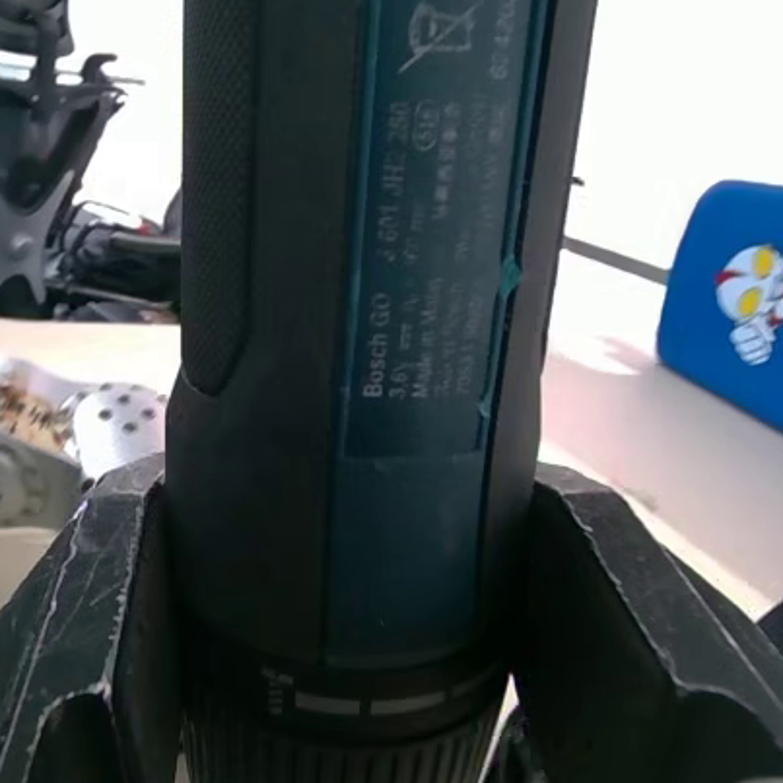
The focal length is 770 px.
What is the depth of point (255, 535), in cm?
6.8
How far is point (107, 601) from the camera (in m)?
0.061
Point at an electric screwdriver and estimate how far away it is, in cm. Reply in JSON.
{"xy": [383, 88], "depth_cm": 5.6}
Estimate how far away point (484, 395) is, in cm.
6.4
